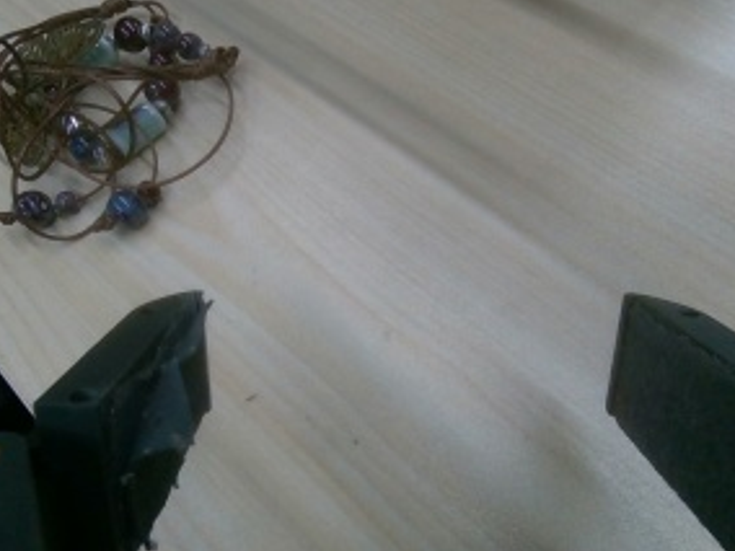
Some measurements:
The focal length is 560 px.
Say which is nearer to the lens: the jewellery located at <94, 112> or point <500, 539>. point <500, 539>
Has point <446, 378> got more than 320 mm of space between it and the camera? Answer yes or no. no
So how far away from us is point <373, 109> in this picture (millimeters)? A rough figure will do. 162
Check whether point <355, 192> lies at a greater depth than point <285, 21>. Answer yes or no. no
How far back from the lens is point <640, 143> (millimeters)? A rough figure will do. 152
